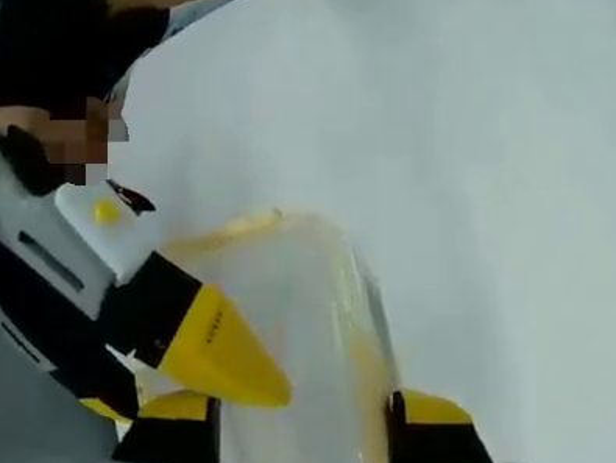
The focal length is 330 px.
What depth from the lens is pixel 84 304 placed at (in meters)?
0.07

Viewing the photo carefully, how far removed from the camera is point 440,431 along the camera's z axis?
0.245ft

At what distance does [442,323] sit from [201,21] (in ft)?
1.50

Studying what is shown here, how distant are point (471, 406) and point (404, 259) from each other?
0.312 ft

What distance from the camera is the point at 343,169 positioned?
0.22m

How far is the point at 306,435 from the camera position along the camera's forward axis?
0.559 feet

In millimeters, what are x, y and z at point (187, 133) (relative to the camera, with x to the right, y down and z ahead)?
(-114, -94, 289)

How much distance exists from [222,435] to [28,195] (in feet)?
0.64

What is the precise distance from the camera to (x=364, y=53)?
9.71 inches

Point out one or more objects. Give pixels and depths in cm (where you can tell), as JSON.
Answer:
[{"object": "seated person", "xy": [50, 39]}, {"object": "container", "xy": [293, 332], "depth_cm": 19.5}]

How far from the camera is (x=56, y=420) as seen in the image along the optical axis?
225mm

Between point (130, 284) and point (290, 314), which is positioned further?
point (290, 314)

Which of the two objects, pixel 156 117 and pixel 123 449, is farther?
pixel 156 117

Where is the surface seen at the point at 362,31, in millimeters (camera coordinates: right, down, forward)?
(50, -182, 257)

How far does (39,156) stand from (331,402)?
18.5 centimetres

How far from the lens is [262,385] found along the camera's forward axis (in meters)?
0.09

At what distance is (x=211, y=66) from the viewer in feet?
1.04

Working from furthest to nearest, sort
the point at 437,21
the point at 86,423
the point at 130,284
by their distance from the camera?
1. the point at 86,423
2. the point at 437,21
3. the point at 130,284
